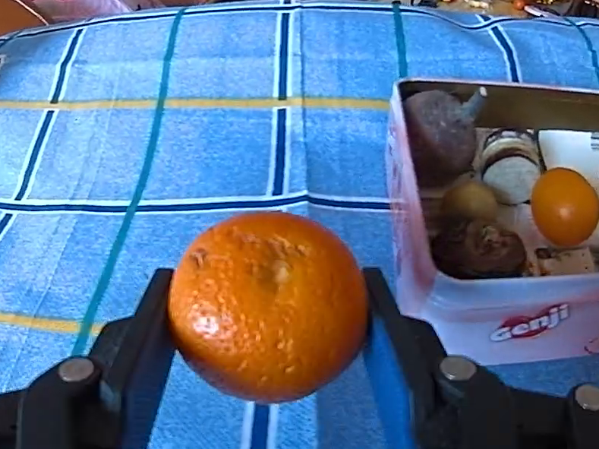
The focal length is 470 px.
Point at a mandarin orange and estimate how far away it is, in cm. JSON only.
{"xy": [269, 299], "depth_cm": 9.0}
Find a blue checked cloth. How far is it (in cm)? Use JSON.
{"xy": [130, 131], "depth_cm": 28.6}
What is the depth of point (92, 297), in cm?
19.5
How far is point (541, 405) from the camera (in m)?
0.07
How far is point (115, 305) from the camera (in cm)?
19.1
